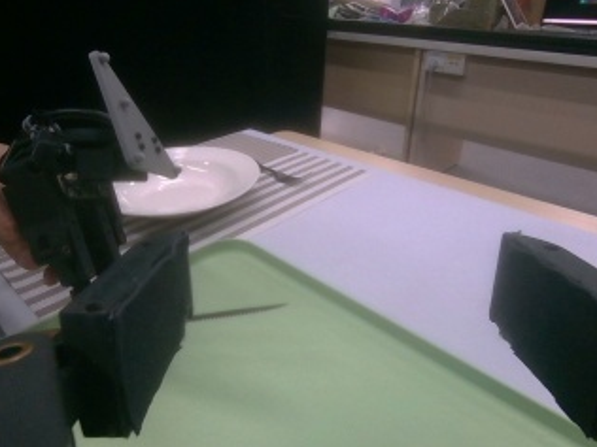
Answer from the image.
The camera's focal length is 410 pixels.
[INFO] more distant: the spot at <320, 415> or the spot at <36, 298>: the spot at <36, 298>
[INFO] more distant: the spot at <301, 100> or the spot at <254, 300>: the spot at <301, 100>
[INFO] more distant: the spot at <567, 85> or the spot at <172, 168>: the spot at <567, 85>
